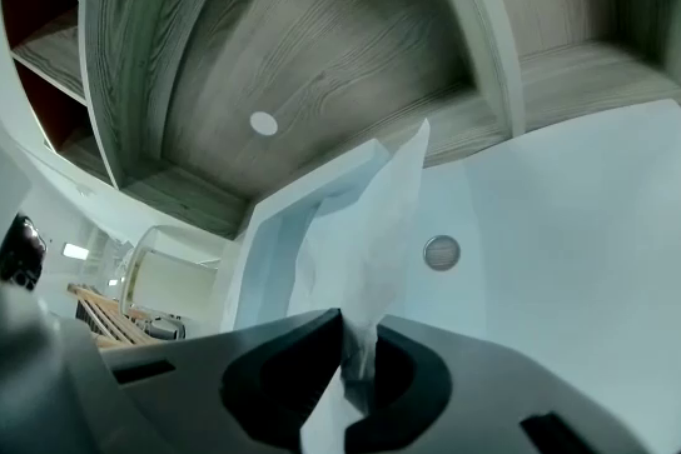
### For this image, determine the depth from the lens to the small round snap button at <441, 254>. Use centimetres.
Close to 13.6 centimetres.

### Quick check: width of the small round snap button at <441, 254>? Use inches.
About 1.1 inches, judging by the image.

